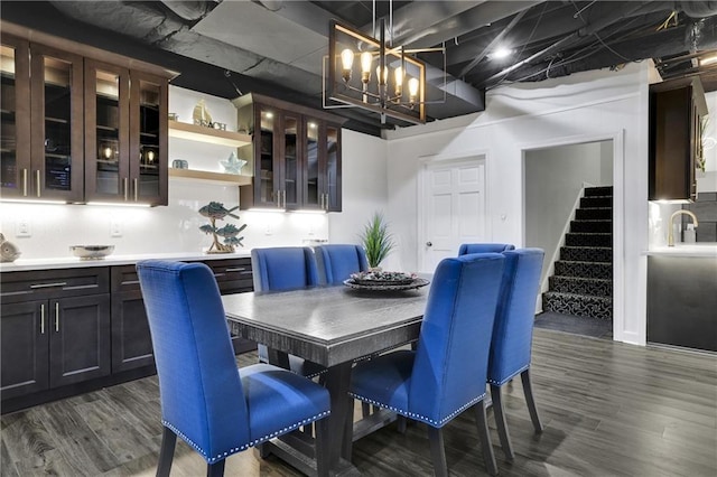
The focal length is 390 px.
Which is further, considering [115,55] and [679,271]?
[679,271]

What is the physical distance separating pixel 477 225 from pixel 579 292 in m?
1.81

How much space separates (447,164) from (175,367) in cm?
491

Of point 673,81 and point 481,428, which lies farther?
point 673,81

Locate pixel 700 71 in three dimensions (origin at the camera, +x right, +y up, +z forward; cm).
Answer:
(417, 204, 479)

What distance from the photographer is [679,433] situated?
2.29 meters

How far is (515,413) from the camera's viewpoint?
257cm

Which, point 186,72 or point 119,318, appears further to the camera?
point 186,72

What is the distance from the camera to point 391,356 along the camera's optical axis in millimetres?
2094

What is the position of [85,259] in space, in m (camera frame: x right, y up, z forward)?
(-2.12, -0.16, 3.05)

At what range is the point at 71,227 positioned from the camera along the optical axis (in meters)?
3.24

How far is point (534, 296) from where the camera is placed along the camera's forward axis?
89.3 inches

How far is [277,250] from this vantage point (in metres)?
2.77

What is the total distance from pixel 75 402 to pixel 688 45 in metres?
5.68

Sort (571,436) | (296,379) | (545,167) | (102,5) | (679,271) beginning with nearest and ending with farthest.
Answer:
1. (296,379)
2. (571,436)
3. (102,5)
4. (679,271)
5. (545,167)

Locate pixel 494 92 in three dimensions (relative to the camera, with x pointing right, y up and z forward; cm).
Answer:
(175, 188, 505)

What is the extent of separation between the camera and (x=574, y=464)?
6.54 ft

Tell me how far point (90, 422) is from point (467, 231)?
14.9 feet

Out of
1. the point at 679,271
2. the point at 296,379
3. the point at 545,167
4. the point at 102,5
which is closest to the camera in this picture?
the point at 296,379

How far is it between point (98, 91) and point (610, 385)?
4.61m

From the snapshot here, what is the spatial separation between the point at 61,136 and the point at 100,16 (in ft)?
3.20

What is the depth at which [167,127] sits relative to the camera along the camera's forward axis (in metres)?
3.50

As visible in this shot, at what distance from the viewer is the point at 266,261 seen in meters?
2.65
